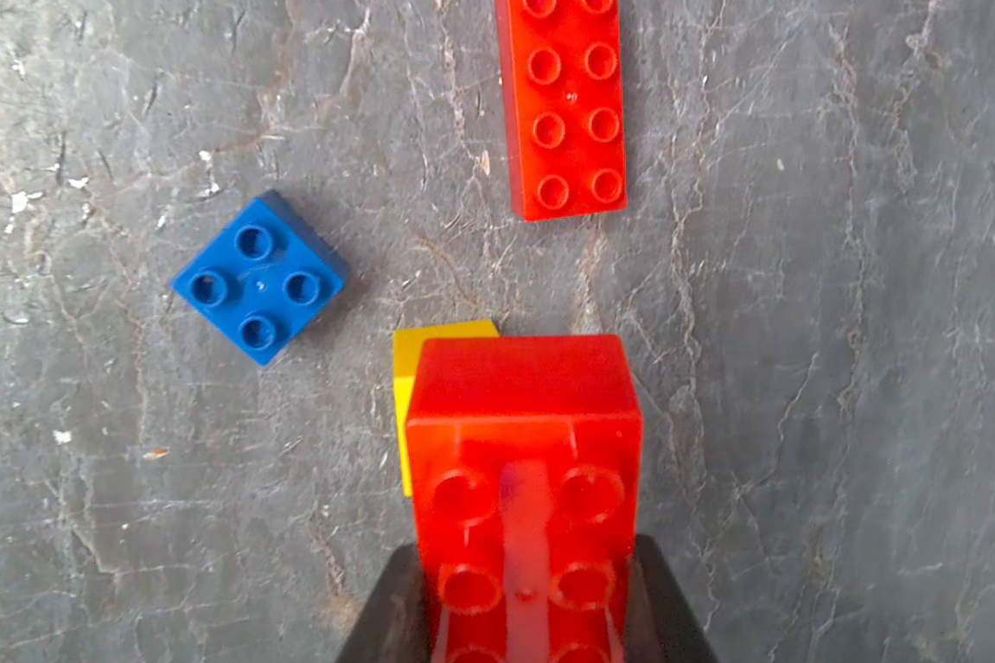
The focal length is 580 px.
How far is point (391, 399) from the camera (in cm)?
19.1
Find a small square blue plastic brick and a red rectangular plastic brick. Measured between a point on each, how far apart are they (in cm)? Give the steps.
Small square blue plastic brick: pixel (264, 276), depth ≈ 15.6 cm
Red rectangular plastic brick: pixel (558, 6), depth ≈ 15.7 cm
Offset across the image ≈ 10.4 cm
Depth offset = 15.7 − 15.6 = 0.1 cm
Total distance = √(offset across the image² + depth offset²) = √(10.4² + 0.1²) = 10.4 cm
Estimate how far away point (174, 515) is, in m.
0.18
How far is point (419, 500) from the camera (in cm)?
8.3
